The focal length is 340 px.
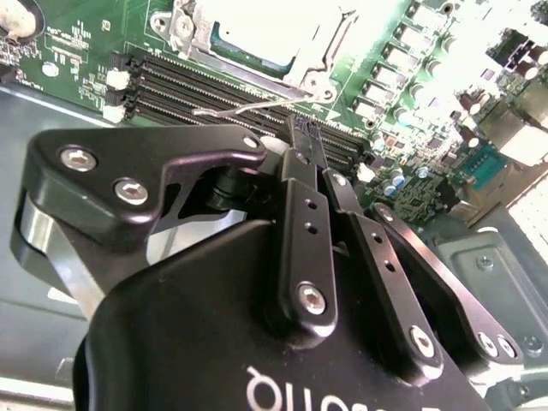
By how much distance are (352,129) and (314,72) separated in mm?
45

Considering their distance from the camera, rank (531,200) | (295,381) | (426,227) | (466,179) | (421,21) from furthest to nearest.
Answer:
(426,227) → (466,179) → (531,200) → (421,21) → (295,381)

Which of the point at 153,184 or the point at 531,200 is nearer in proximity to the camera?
the point at 153,184

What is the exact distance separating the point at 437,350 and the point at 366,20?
0.492ft

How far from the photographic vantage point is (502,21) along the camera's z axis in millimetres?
163

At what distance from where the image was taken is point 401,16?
0.533 feet

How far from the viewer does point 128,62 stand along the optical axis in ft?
0.549

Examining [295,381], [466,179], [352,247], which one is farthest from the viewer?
[466,179]

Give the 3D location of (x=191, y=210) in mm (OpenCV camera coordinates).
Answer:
(-26, 2, 111)

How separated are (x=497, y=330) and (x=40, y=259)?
0.125 metres

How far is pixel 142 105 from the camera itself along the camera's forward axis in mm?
193

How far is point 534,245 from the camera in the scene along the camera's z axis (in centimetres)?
17.1

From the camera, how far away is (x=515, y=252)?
179mm

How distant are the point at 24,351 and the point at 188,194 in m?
0.070

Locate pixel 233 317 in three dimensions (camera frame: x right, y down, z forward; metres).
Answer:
(-0.008, 0.022, 0.066)

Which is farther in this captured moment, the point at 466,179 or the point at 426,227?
the point at 426,227

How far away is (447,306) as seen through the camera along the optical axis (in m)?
0.100

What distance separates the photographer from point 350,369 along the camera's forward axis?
0.224 ft

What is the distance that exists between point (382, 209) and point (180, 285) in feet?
0.305

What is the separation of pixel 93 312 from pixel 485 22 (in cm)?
20.2

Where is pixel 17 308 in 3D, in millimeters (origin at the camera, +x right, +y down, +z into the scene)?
(-86, 35, 113)

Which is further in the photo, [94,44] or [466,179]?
[466,179]

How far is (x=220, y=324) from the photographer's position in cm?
6.3
